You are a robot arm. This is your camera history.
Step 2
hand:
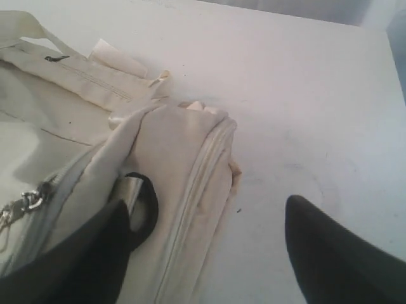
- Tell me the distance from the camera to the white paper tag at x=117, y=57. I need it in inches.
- 19 inches
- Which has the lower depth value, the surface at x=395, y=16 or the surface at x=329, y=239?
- the surface at x=329, y=239
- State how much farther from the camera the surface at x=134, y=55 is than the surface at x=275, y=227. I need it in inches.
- 19 inches
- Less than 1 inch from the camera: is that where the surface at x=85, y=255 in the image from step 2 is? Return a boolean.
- false
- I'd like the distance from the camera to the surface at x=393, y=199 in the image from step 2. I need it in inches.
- 17 inches
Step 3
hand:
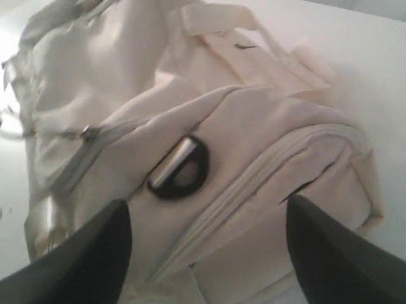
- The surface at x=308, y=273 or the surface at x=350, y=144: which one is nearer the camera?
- the surface at x=308, y=273
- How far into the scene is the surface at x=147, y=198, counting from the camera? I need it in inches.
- 10 inches
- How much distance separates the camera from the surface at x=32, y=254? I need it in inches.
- 11 inches
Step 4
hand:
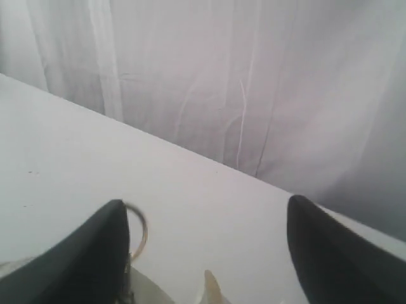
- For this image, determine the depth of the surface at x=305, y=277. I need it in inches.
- 4 inches
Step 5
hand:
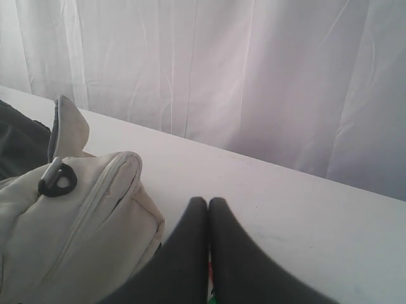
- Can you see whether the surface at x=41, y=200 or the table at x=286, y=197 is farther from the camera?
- the table at x=286, y=197
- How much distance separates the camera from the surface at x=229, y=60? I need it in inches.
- 31 inches
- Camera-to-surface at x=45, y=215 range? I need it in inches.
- 10 inches
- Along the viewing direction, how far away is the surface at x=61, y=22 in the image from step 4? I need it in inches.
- 29 inches
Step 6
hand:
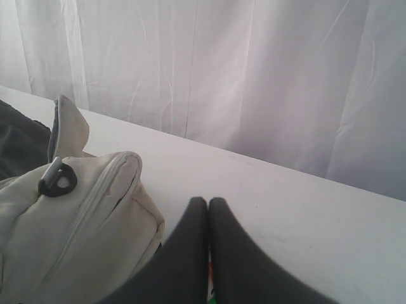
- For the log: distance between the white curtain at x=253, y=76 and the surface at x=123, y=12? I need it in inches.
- 16 inches
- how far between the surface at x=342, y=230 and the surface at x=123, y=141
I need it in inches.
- 22 inches
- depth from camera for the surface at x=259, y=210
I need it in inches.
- 24 inches
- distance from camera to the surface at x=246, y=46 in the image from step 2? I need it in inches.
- 24 inches
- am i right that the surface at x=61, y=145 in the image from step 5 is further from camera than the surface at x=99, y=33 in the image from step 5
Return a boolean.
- false
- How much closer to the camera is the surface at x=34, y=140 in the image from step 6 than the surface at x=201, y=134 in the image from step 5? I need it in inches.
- 15 inches
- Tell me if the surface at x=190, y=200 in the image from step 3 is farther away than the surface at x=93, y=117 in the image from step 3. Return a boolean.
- false
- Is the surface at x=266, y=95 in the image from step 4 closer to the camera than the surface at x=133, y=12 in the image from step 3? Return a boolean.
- false
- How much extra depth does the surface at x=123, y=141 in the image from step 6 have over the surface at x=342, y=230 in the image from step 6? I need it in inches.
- 10 inches
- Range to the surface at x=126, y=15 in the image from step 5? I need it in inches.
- 34 inches
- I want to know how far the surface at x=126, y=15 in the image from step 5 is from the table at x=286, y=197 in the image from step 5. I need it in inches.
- 25 inches
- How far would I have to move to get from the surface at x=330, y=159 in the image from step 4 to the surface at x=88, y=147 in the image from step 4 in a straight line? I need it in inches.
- 17 inches
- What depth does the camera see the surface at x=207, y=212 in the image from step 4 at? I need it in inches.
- 20 inches
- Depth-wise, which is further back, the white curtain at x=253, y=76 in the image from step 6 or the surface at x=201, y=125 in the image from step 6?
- the surface at x=201, y=125 in the image from step 6
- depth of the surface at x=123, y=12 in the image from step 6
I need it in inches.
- 34 inches
